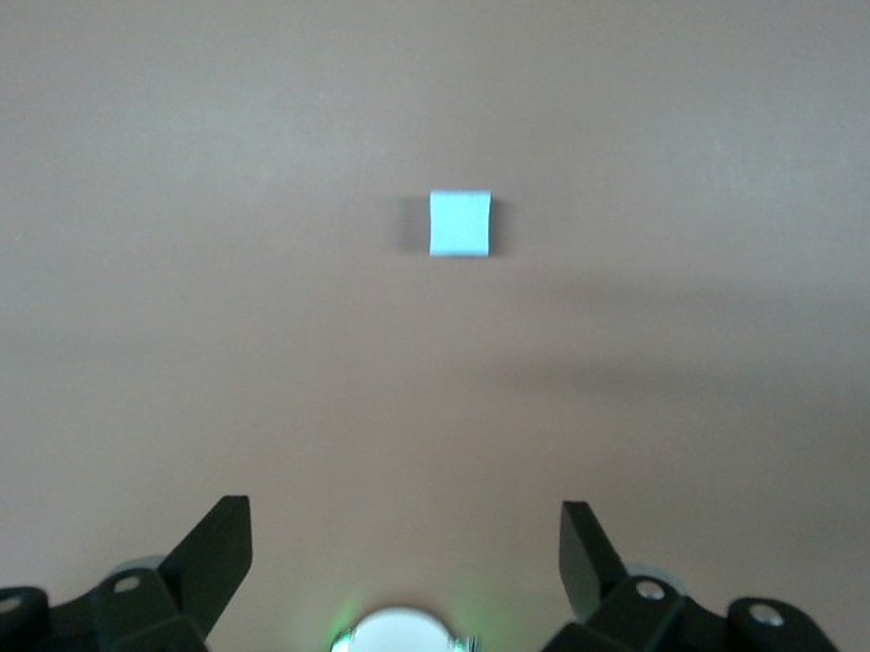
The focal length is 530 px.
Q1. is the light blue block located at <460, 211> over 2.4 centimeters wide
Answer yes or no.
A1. yes

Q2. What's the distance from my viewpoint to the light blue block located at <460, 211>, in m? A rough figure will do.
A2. Its depth is about 0.52 meters.

